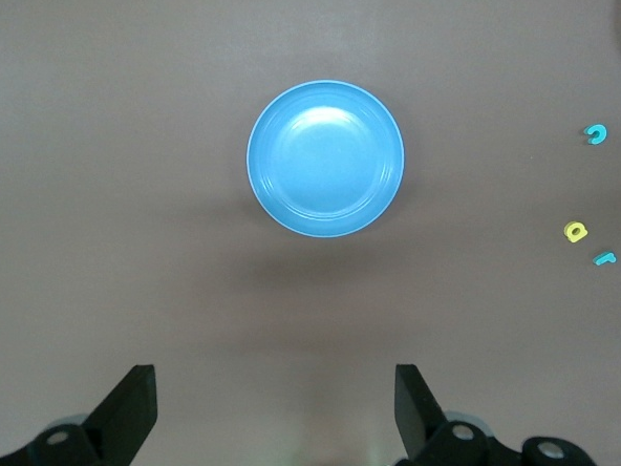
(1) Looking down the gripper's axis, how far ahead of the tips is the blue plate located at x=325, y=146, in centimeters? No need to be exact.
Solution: Roughly 37 cm.
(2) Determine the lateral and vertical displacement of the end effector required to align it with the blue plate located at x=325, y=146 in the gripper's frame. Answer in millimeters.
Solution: 40 mm to the right, 123 mm up.
